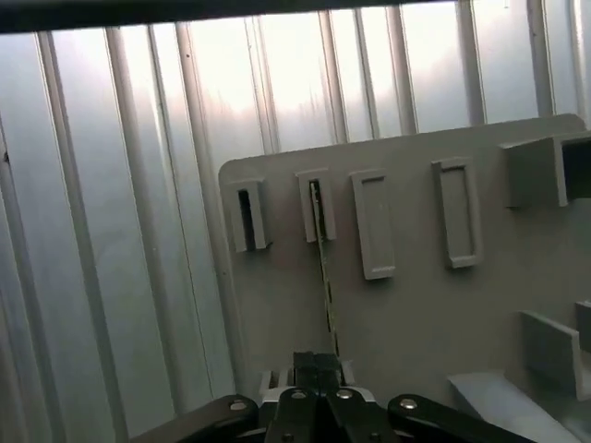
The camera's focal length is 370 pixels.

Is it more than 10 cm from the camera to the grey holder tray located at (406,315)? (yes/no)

yes

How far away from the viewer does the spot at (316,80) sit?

20.9 cm

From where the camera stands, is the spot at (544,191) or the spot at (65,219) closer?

the spot at (544,191)

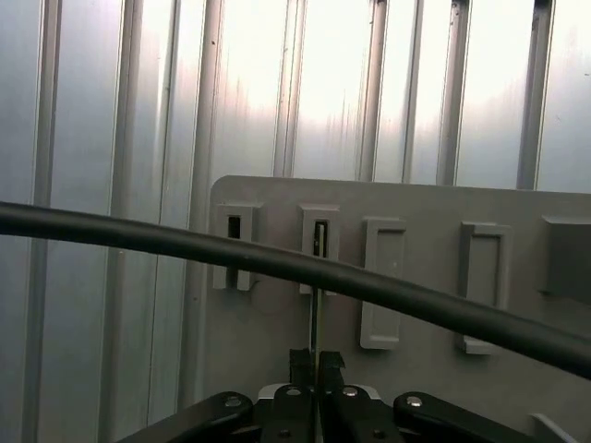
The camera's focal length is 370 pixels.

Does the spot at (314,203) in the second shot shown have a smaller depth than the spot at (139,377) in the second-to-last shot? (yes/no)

yes

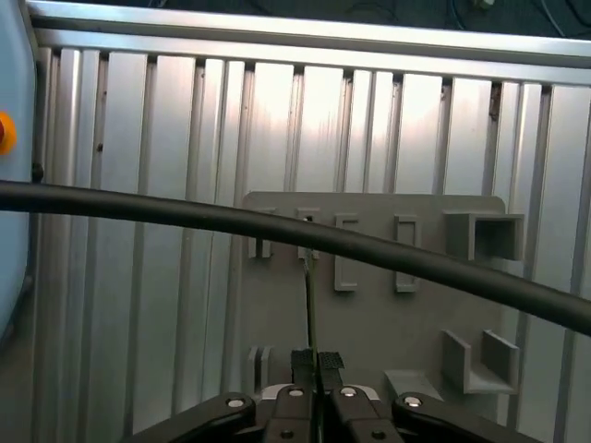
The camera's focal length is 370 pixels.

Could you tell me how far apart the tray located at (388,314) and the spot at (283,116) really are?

17.9 cm

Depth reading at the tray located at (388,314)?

29.0 cm

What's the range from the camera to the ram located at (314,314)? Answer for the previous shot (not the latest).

15.9 cm

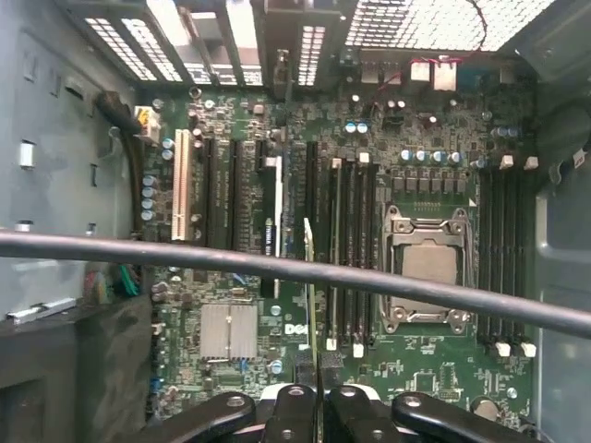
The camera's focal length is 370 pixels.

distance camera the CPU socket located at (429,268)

29.1 cm

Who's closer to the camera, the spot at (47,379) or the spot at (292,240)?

the spot at (47,379)

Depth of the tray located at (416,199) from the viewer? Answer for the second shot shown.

17.2 cm

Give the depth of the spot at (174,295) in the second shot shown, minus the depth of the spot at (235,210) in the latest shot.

-11.1 cm

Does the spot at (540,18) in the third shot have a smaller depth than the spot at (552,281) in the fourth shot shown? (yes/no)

no

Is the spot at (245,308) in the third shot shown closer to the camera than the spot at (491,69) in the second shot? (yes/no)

no

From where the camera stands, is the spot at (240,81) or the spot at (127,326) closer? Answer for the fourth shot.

the spot at (127,326)

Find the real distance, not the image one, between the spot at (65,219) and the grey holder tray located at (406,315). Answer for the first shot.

20.9 cm

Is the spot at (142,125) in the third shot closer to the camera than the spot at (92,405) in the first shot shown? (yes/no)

no

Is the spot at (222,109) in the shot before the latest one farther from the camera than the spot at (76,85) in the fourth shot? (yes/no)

yes

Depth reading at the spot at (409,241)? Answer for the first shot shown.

20.7 cm

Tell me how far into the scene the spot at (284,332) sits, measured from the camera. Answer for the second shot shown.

17.5 cm

